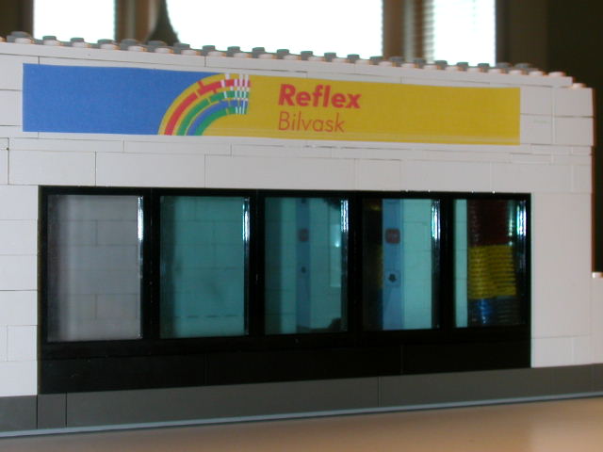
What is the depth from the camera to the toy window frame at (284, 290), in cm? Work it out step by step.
Edge pixels: (39, 287), (529, 287)
Real span across the view ≈ 15.0 cm
Span in the image = 529 − 39 = 490 px
Focal length ≈ 1110 px
Depth = focal length × real span / span in the image = 1110 × 15.0 / 490 = 34.0 cm
